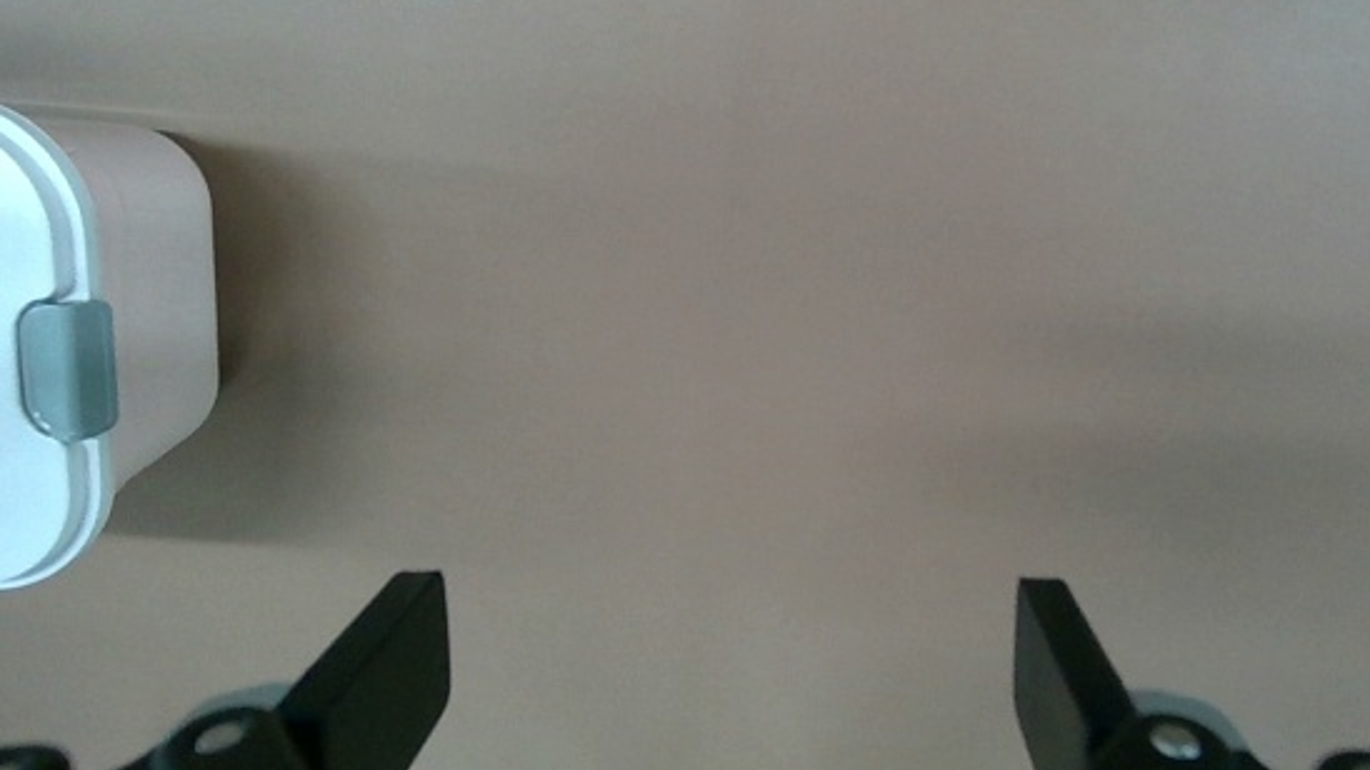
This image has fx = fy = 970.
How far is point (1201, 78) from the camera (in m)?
0.555
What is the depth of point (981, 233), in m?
0.574
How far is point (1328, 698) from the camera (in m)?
0.630
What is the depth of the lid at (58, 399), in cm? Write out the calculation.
Actual size: about 20.1 cm
Endpoints: (58, 148), (58, 568)
Size in pixels = 568 - 148 = 420 px
Depth = focal length * actual size / size in pixels = 970 * 20.1 / 420 = 46.4 cm
